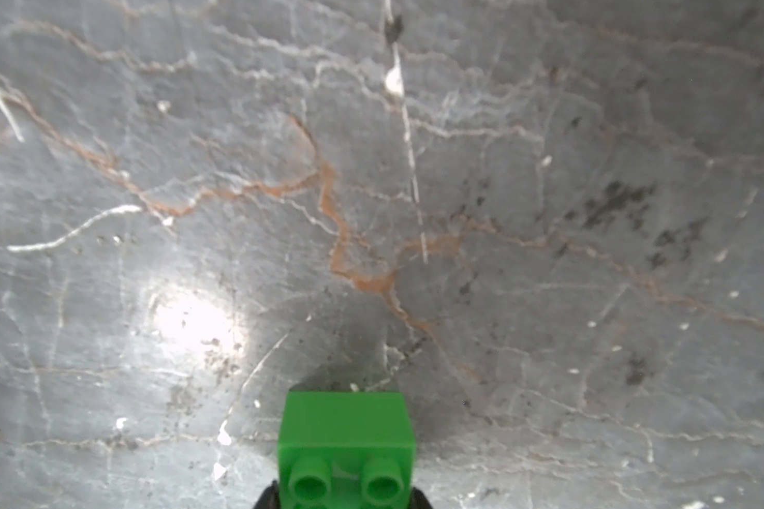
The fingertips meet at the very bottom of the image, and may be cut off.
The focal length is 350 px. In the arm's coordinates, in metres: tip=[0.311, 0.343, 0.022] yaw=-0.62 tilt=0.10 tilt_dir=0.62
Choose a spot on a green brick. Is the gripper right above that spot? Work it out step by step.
Green brick: at (347, 437)
Where the gripper would land: (350, 505)
Gap right in the picture ≈ -0.001 m
Gap up in the picture ≈ 0.027 m
Picture right, in the arm's axes = (cos(yaw), sin(yaw)) = (cos(-0.62), sin(-0.62)) = (0.814, -0.581)
Picture up, in the arm's axes = (-sin(yaw), cos(yaw)) = (0.581, 0.814)
Move = gap right · picture right + gap up · picture up = -0.001 · (0.814, -0.581) + 0.027 · (0.581, 0.814) = (0.015, 0.023) m
Target = tip + move = (0.311, 0.343) + (0.015, 0.023) = (0.326, 0.366) m
Distance to move = √(0.015² + 0.023²) = 0.027 m
Lined up (within 0.02 m)? 0.027 ≥ 0.02, so no
